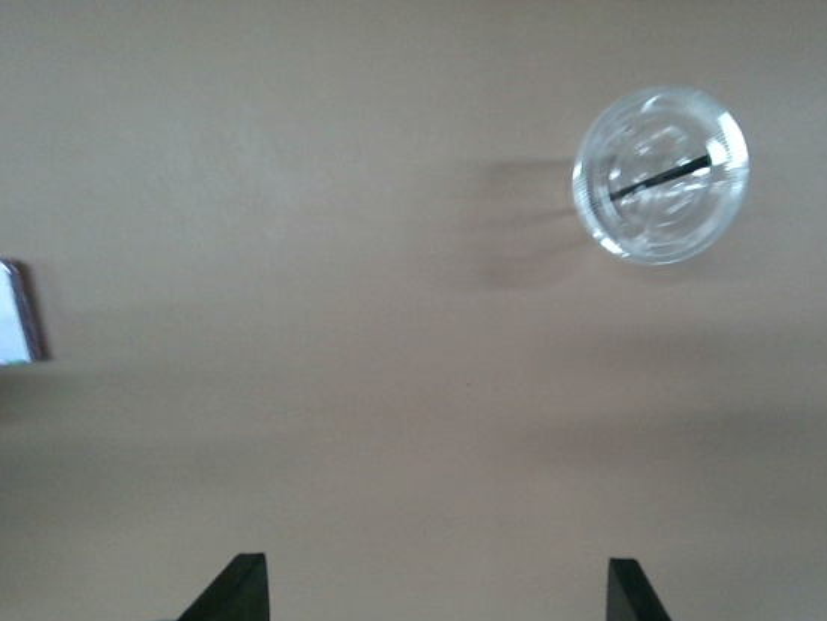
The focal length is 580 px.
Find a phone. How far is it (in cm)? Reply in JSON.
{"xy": [21, 344], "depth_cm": 48.0}
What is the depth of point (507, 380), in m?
0.498
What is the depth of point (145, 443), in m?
0.511
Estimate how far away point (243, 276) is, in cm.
47.9
